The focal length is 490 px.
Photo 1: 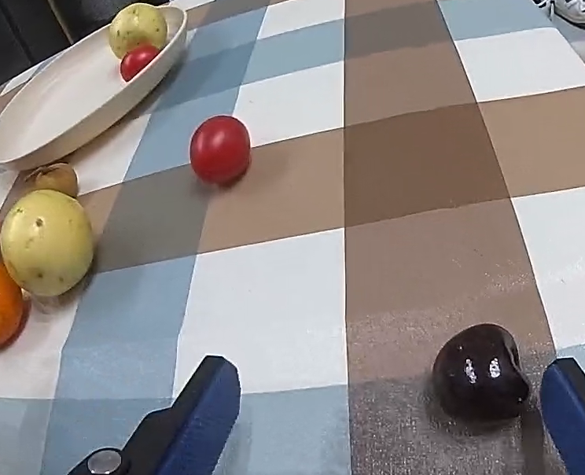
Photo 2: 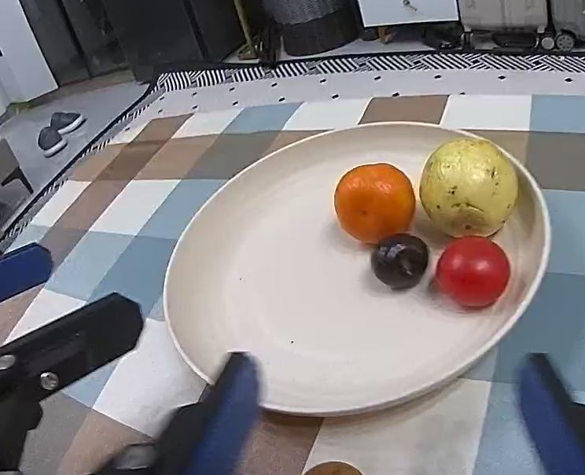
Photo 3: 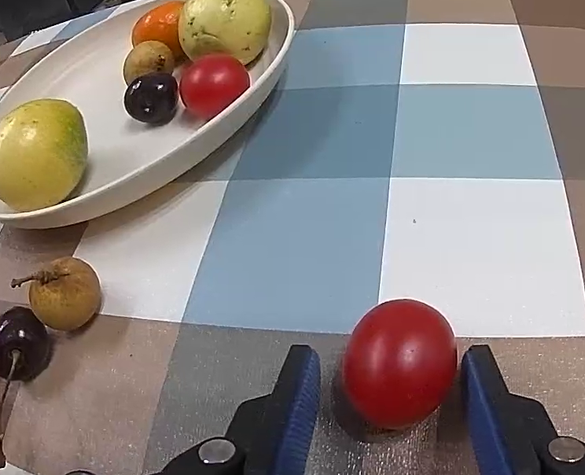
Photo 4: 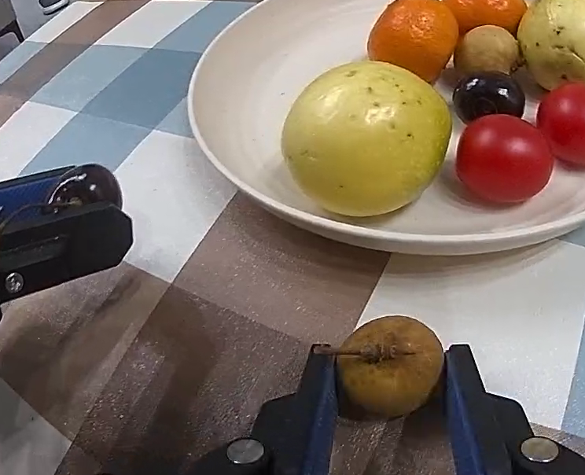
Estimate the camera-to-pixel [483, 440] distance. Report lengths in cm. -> approximately 7.7 centimetres
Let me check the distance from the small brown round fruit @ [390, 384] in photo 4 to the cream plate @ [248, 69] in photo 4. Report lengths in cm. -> approximately 18.2 centimetres
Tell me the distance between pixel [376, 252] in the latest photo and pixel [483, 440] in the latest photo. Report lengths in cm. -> approximately 10.1 centimetres
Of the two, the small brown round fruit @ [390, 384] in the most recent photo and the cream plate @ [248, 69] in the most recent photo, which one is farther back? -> the cream plate
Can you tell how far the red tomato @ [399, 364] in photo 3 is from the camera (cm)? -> approximately 11.8 centimetres
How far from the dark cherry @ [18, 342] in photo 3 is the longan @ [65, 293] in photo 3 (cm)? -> approximately 3.0 centimetres
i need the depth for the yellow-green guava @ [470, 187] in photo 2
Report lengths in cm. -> approximately 23.2 centimetres
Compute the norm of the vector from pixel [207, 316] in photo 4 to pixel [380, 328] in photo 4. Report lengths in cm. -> approximately 7.0 centimetres
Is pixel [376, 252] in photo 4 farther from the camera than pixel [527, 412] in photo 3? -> yes
